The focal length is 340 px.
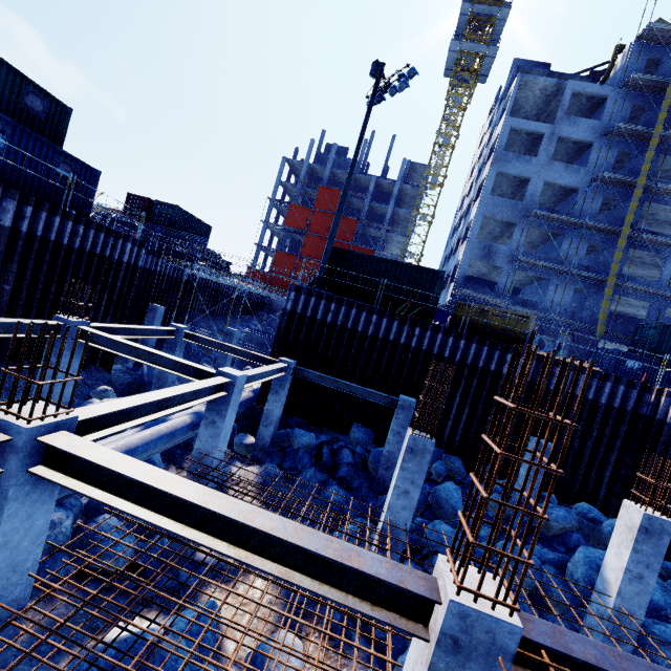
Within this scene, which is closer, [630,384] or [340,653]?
[340,653]

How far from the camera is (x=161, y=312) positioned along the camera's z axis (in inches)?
796

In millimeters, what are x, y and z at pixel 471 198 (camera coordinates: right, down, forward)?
(14569, -14681, 36000)

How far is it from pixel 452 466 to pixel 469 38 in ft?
164

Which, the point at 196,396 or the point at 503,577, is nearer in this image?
the point at 503,577

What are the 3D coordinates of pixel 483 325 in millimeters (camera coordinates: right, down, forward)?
(7241, -486, 16375)

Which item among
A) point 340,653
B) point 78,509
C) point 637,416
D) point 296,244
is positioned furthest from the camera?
point 296,244

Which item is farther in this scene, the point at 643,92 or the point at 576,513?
the point at 643,92

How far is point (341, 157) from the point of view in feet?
198

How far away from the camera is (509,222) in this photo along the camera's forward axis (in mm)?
30938

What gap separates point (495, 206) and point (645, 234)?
11.2 meters

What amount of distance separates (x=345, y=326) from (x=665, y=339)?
23.4 meters

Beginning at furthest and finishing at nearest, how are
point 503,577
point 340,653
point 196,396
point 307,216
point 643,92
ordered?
point 307,216, point 643,92, point 196,396, point 340,653, point 503,577

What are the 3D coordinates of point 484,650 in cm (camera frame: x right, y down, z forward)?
(124, 261, 278)

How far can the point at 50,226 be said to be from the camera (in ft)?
40.9

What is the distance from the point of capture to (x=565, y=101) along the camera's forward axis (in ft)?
94.5

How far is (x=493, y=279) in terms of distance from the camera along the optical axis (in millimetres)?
36312

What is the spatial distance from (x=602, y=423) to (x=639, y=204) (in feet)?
80.4

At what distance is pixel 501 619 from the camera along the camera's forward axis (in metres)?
2.77

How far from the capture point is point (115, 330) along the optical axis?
36.4ft

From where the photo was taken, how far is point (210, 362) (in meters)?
26.2

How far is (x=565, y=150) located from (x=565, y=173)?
4.41 meters

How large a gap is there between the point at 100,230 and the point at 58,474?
559 inches
